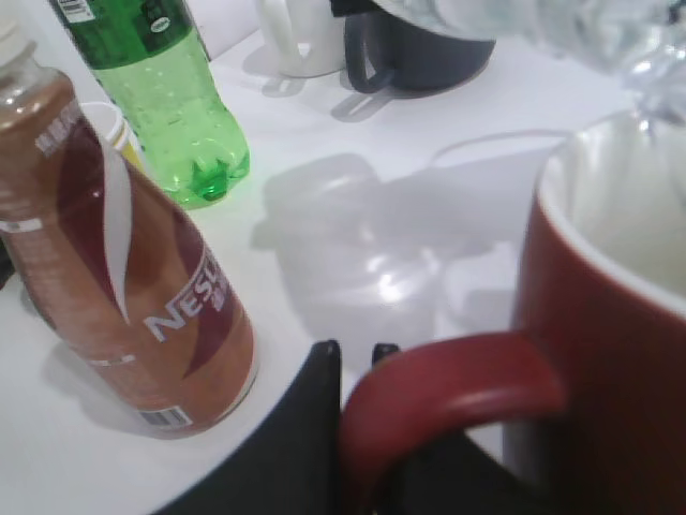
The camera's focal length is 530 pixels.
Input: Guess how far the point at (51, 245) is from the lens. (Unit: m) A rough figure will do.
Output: The point at (51, 245) lies at roughly 0.15 m from the camera.
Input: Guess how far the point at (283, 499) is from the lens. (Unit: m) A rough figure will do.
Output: The point at (283, 499) lies at roughly 0.06 m from the camera.
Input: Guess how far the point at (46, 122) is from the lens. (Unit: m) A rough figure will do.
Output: The point at (46, 122) lies at roughly 0.14 m from the camera.
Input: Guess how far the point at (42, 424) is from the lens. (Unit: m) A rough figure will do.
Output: The point at (42, 424) lies at roughly 0.23 m from the camera.
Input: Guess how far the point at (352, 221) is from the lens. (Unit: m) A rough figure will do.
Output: The point at (352, 221) lies at roughly 0.28 m from the camera.
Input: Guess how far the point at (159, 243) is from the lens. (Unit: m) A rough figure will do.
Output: The point at (159, 243) lies at roughly 0.16 m from the camera.
